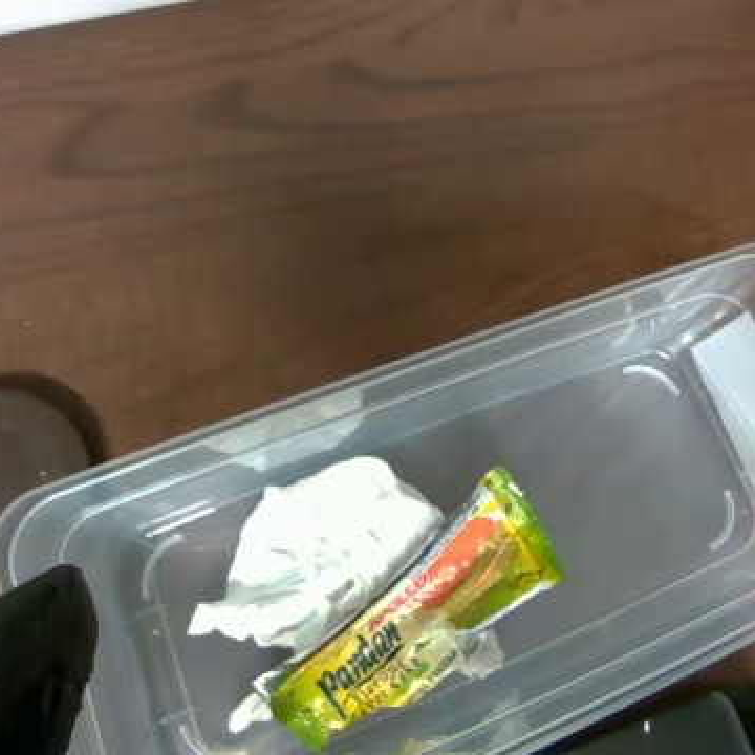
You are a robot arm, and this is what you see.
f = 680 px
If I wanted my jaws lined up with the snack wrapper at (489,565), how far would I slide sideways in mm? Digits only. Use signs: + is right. 30
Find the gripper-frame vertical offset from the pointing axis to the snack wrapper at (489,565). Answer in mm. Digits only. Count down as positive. 117
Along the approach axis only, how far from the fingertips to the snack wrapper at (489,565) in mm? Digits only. 152
